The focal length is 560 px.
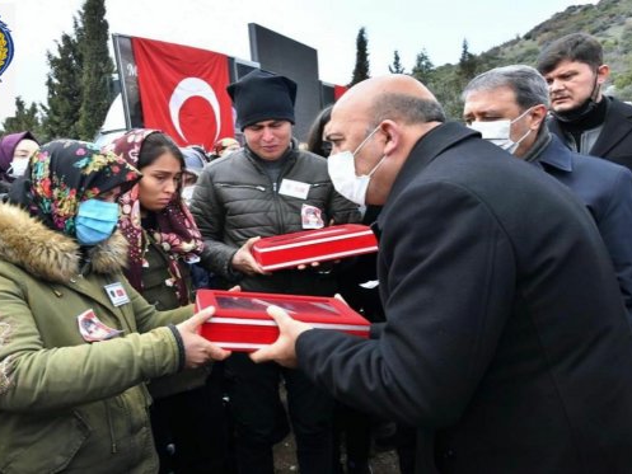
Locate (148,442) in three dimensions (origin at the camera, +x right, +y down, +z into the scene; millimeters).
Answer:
(-641, 786, 2105)

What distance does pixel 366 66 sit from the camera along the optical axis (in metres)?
46.3

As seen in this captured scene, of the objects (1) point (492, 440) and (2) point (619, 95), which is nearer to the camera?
(1) point (492, 440)

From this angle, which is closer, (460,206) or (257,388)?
(460,206)

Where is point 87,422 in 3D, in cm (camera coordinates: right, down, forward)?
(-77, 62, 184)

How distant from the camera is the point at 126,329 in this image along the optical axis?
212 centimetres

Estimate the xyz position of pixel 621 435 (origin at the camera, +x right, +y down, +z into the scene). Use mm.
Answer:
(763, 496, 1410)

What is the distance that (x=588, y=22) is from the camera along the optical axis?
45.0 m

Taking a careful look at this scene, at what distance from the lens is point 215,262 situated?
10.3ft

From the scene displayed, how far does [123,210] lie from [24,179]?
70 cm

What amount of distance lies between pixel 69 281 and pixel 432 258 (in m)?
1.30

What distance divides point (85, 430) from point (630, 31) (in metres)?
45.4

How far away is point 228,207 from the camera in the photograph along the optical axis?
3.27 m

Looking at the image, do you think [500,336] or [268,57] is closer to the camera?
[500,336]

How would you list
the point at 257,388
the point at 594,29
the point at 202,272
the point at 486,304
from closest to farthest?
the point at 486,304, the point at 257,388, the point at 202,272, the point at 594,29

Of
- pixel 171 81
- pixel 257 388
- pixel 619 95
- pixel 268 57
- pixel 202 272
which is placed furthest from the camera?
pixel 619 95

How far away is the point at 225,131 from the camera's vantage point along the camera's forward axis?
26.7ft

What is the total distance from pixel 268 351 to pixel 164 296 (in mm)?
1314

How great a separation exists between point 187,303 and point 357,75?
147 ft

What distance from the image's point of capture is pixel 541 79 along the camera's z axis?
2.64m

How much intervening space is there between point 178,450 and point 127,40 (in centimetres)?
506

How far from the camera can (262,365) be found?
307 centimetres

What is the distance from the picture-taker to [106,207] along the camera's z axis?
2.08 m
